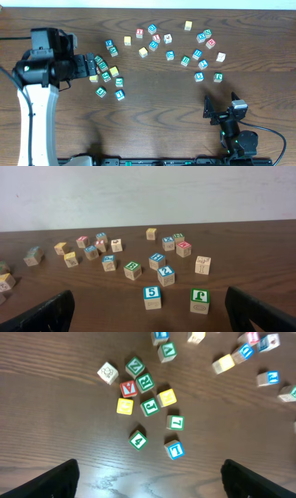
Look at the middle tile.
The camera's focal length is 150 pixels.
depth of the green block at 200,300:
25.0 centimeters
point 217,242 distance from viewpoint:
45.8 centimeters
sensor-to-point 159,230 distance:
56.8 centimeters
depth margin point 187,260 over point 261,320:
32.9 centimeters
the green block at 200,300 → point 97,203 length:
53.4 centimeters
